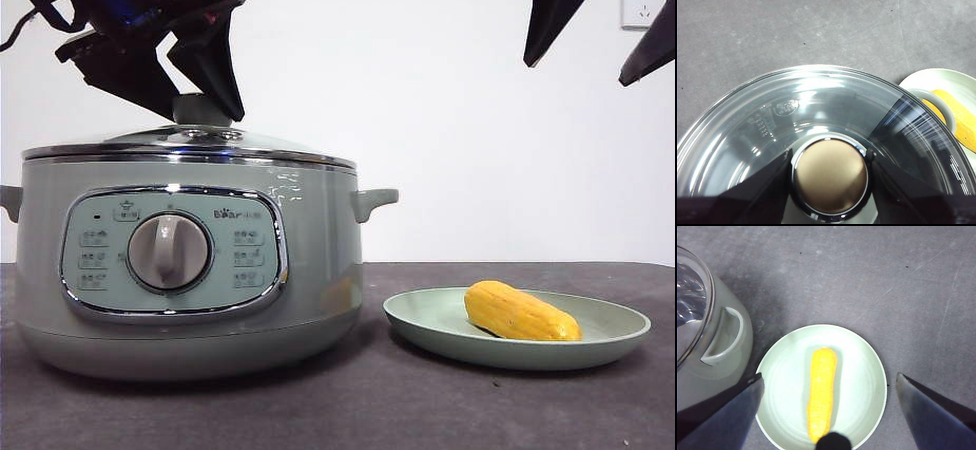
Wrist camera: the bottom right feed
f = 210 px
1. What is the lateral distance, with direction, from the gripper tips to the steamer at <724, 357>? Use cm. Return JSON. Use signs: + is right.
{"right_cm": -12.1}
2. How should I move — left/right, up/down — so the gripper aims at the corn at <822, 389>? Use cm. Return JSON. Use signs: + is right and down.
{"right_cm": -1.0, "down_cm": 10.4}
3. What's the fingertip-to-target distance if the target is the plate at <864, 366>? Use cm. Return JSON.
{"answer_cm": 21.3}
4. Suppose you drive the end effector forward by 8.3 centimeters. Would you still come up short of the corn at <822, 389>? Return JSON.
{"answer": true}
